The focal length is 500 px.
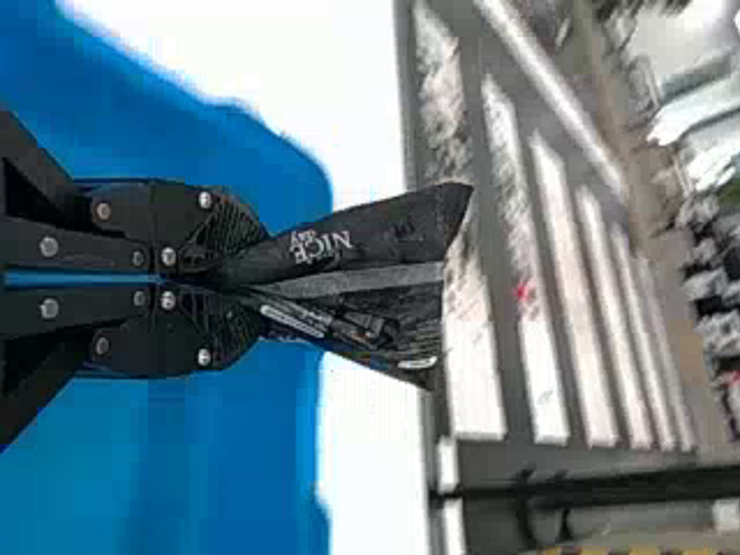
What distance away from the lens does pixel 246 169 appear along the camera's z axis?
0.31 m

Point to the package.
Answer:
(361, 278)

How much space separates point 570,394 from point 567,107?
3.38 metres

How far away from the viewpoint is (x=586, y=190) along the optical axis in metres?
4.45

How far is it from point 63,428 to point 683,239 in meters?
6.97

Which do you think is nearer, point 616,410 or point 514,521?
point 514,521

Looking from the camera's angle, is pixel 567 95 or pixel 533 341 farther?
pixel 567 95

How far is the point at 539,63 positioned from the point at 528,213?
7.530 ft

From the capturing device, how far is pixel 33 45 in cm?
23.4

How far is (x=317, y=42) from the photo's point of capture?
50.2cm

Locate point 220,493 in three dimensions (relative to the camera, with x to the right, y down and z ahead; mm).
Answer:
(-76, 112, 269)

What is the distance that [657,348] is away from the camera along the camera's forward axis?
4995 mm

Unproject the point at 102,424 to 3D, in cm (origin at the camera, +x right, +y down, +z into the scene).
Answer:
(-13.0, 7.2, 26.0)

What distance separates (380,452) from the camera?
398 mm

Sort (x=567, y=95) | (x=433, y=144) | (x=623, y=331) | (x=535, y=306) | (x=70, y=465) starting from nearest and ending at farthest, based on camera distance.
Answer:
(x=70, y=465) → (x=433, y=144) → (x=535, y=306) → (x=623, y=331) → (x=567, y=95)

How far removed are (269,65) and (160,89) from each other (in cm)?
20.1

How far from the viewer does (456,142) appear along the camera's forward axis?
2.51 m

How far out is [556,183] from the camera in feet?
12.20
